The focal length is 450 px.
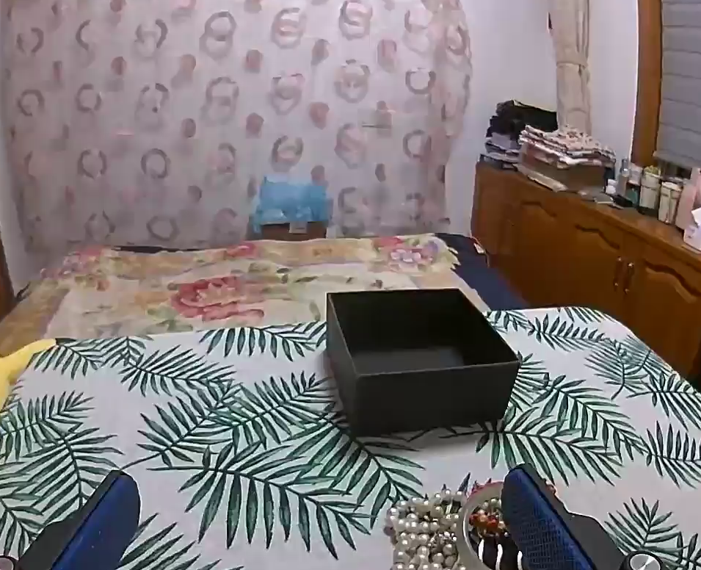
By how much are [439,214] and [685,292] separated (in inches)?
55.35

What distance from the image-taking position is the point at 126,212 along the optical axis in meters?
2.00

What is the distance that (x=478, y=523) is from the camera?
0.716 ft

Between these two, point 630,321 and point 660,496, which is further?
point 630,321

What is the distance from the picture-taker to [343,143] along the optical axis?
7.052ft

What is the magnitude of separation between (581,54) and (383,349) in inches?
85.37

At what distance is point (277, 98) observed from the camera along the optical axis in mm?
2003

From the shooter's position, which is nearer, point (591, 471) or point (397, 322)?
point (591, 471)

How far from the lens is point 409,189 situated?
2.27 metres

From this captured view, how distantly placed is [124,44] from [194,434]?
2.08 m

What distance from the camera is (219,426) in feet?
1.05

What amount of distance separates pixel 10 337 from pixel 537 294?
1.93 metres

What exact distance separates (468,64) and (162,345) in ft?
7.29

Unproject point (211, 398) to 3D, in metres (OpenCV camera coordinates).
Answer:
(-0.114, 0.091, 0.349)

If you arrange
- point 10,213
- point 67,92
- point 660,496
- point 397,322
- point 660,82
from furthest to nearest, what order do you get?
point 10,213 > point 67,92 > point 660,82 > point 397,322 > point 660,496

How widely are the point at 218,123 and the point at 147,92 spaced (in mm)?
379

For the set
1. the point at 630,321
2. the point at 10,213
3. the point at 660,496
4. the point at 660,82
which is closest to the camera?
the point at 660,496

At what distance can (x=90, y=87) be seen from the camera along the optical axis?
1.73 metres

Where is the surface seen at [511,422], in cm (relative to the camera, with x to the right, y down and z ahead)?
(13.2, 10.8, 33.8)

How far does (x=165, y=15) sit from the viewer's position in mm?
1704

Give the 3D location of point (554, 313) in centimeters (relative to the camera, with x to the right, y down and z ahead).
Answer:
(25.6, 2.9, 52.5)

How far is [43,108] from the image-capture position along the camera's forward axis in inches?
66.48
